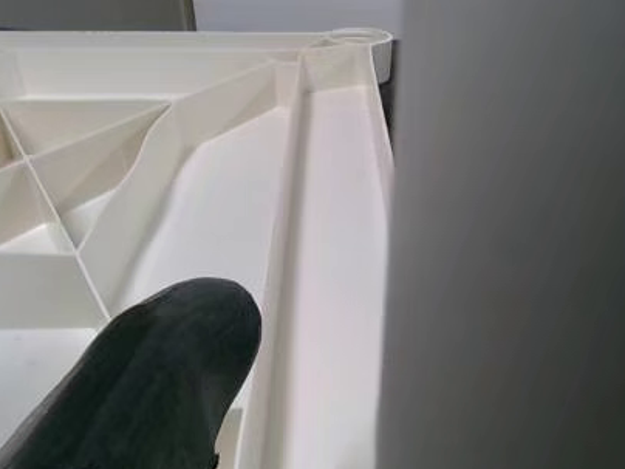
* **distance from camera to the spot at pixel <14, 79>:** 0.47 m.
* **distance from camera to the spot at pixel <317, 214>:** 0.26 m.
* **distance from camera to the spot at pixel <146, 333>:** 0.08 m.
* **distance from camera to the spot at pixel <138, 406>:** 0.07 m.
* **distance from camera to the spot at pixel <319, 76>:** 0.43 m.
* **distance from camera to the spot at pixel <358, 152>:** 0.32 m.
